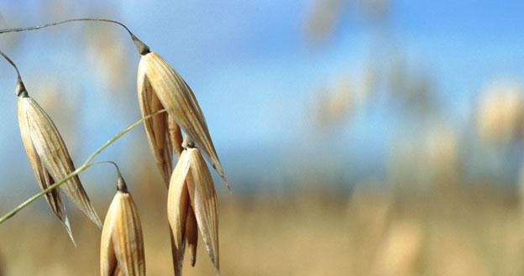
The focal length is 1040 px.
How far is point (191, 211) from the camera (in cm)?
16.3
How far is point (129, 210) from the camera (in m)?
0.16
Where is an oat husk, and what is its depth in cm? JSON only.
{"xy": [51, 160], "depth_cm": 15.7}
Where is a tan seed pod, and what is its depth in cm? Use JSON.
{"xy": [42, 171], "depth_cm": 15.9}
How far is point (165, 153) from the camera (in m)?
0.16
